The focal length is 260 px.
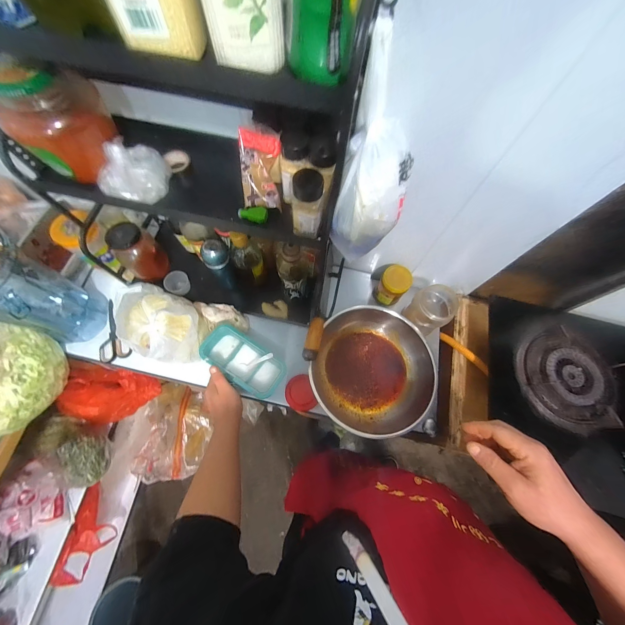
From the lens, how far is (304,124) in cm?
34.7

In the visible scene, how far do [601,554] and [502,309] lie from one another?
0.468 m

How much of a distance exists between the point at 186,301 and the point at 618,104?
756mm

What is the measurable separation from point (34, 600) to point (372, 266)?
133.3cm

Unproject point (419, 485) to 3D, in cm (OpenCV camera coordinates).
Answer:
(15.8, 25.6, 39.1)

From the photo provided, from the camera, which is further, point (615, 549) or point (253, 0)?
point (615, 549)

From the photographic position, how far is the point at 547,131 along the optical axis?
35.2 centimetres

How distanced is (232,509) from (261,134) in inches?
22.04

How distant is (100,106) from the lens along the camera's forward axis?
0.392 m

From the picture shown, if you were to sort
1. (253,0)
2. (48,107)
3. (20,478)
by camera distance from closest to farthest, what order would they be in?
1. (253,0)
2. (48,107)
3. (20,478)

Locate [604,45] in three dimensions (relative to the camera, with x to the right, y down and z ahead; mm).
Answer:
(296, -270, 268)

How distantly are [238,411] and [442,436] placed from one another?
48.1cm

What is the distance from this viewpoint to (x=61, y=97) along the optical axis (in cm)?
35.4

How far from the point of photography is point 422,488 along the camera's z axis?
0.380 m

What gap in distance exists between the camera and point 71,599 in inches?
37.86

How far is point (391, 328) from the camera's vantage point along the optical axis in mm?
662

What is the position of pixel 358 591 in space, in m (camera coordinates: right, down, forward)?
(0.038, 0.231, 0.218)

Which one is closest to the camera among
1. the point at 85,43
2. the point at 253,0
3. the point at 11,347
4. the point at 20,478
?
the point at 253,0

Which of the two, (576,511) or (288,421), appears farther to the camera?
(288,421)

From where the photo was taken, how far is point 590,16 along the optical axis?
0.264 metres

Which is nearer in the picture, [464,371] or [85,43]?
[85,43]

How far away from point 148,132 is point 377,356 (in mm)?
662

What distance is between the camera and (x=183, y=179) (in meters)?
0.459
